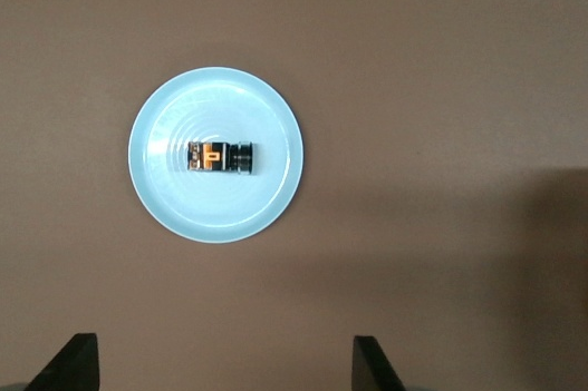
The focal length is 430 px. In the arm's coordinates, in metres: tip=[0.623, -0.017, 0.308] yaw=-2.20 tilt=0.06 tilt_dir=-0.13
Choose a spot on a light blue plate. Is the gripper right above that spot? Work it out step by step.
Light blue plate: pixel (210, 103)
Going straight down, the gripper lands at: (252, 242)
Error right in the picture ≈ -0.042 m
Error up in the picture ≈ 0.153 m
Picture right, in the arm's axes = (cos(yaw), sin(yaw)) = (cos(-2.20), sin(-2.20)) = (-0.589, -0.808)
Picture up, in the arm's axes = (-sin(yaw), cos(yaw)) = (0.808, -0.589)
Move = error right * picture right + error up * picture up = -0.042 * (-0.589, -0.808) + 0.153 * (0.808, -0.589) = (0.148, -0.056) m
New position = tip + move = (0.623, -0.017) + (0.148, -0.056) = (0.771, -0.073) m
Length of the move = sqrt(0.148^2 + (-0.056)^2) = 0.158 m
Lined up (within 0.02 m)? 0.158 >= 0.02, so no
